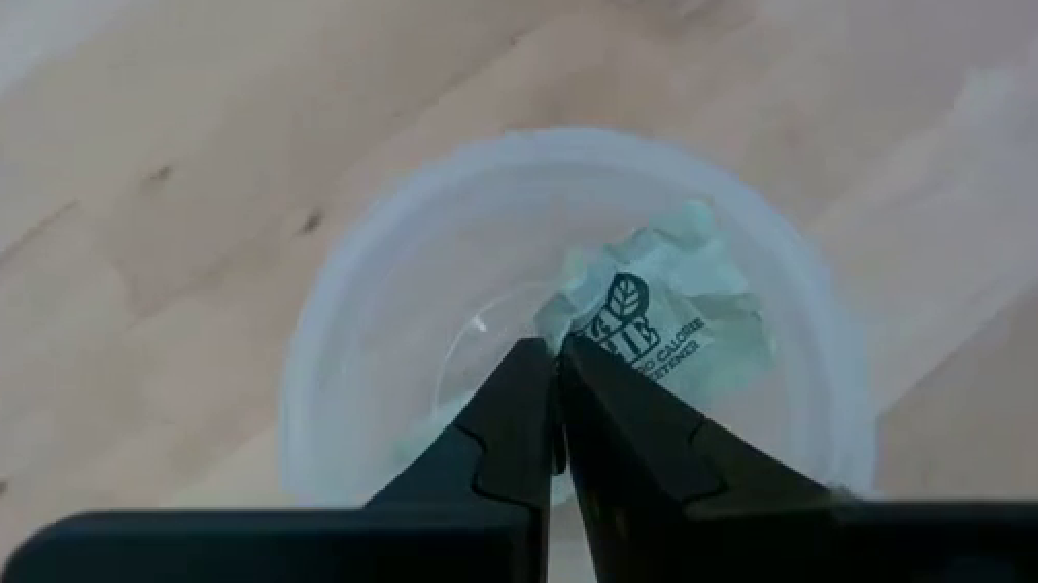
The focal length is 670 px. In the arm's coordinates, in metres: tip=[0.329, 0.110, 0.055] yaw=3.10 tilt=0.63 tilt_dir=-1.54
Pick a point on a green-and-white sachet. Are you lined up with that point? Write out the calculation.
Green-and-white sachet: pixel (662, 322)
Going straight down, the gripper lands at: (542, 386)
Offset right in the picture ~ 0.019 m
Offset up in the picture ~ 0.006 m
Picture right, in the arm's axes = (cos(yaw), sin(yaw)) = (cos(3.10), sin(3.10)) = (-0.999, 0.042)
Picture up, in the arm's axes = (-sin(yaw), cos(yaw)) = (-0.042, -0.999)
Move = offset right * picture right + offset up * picture up = 0.019 * (-0.999, 0.042) + 0.006 * (-0.042, -0.999) = (-0.019, -0.005) m
Goal = tip + move = (0.329, 0.110) + (-0.019, -0.005) = (0.310, 0.105) m
Length of the move = sqrt((-0.019)**2 + (-0.005)**2) = 0.01965 m
Lined up (within 0.02 m)? 0.01965 < 0.02, so yes
